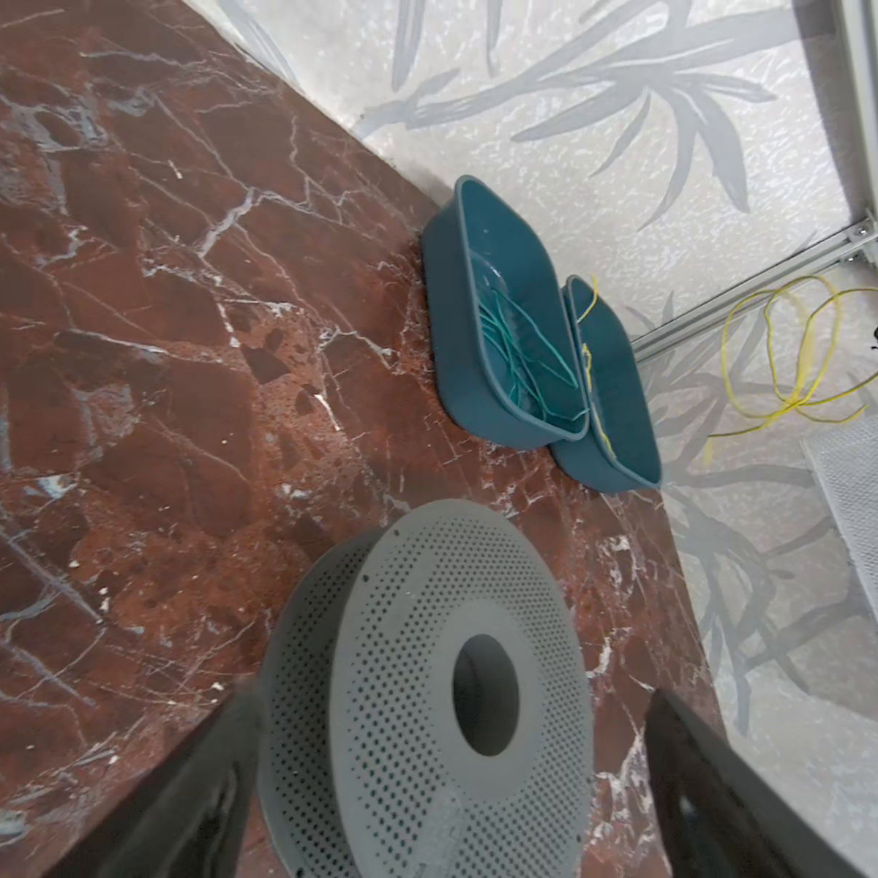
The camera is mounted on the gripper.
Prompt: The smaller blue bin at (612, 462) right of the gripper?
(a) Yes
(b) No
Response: (a)

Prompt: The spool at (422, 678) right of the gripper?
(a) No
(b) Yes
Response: (a)

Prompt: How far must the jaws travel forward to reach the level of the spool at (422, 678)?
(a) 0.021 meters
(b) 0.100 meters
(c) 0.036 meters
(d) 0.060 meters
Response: (b)

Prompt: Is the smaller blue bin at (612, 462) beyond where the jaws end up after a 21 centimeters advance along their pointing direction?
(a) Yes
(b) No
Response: (a)

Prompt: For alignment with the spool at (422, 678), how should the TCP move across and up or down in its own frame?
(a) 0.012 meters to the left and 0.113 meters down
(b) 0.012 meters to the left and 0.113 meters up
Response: (a)

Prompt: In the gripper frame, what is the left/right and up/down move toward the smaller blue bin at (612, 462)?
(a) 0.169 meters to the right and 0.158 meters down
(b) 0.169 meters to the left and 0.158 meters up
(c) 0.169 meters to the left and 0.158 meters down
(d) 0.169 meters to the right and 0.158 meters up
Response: (a)

